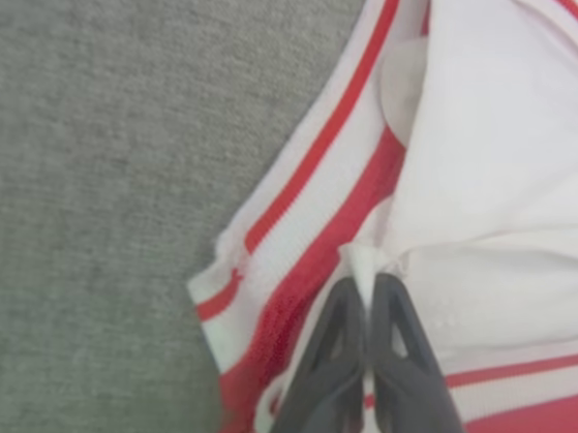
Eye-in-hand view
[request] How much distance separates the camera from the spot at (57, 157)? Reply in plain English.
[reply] In this image, the depth of the spot at (57, 157) is roughly 0.112m.
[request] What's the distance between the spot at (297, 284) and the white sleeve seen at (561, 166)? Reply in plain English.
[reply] The Euclidean distance from the spot at (297, 284) to the white sleeve seen at (561, 166) measures 0.082m.
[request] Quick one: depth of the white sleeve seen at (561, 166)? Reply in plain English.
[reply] The depth at the white sleeve seen at (561, 166) is 0.134m.
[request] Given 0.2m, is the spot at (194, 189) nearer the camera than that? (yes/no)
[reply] Yes
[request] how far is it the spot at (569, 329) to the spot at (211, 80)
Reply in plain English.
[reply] The straight-line distance between the spot at (569, 329) and the spot at (211, 80) is 0.114m.
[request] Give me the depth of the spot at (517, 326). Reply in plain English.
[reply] In camera coordinates, the spot at (517, 326) has a depth of 0.128m.
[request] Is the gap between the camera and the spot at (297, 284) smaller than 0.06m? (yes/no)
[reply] No
